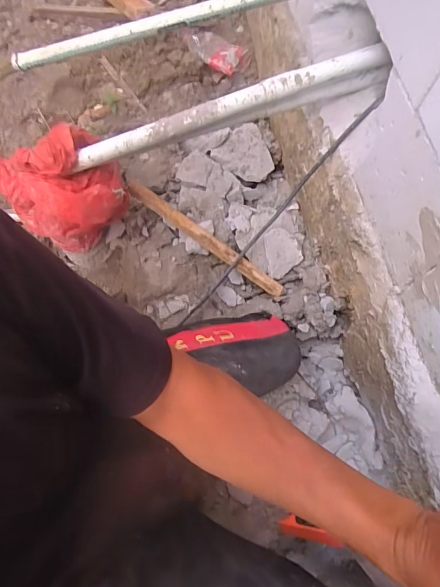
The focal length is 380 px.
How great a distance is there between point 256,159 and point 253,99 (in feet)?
0.873

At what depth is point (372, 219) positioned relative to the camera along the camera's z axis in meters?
0.621

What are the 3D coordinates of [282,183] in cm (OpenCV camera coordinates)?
(15.6, -27.3, 93.4)

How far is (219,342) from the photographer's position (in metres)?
0.632

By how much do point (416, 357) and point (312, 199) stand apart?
40.4cm

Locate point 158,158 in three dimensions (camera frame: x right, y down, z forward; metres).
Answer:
(-0.150, -0.328, 0.914)

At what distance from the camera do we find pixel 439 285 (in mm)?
480

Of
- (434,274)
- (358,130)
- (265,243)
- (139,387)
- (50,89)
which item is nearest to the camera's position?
(139,387)

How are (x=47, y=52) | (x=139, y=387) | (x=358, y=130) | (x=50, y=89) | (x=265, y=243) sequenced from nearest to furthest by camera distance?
(x=139, y=387) < (x=47, y=52) < (x=358, y=130) < (x=265, y=243) < (x=50, y=89)

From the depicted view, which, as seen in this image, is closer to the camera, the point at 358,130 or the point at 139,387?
the point at 139,387

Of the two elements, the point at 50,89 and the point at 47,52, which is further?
the point at 50,89

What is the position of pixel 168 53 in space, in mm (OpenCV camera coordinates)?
(-144, -663, 1037)

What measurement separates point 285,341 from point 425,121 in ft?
1.252

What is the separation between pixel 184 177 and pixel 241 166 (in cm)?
13.6

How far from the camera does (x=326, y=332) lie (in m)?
0.800

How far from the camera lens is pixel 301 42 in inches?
29.11

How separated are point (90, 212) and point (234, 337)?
0.324 metres

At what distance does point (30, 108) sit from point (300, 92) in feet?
2.324

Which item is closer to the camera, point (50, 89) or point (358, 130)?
point (358, 130)

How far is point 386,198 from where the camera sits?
56.2cm

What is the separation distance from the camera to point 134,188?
2.517ft

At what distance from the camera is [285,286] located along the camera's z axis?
0.844 metres

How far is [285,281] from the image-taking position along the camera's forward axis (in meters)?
0.845
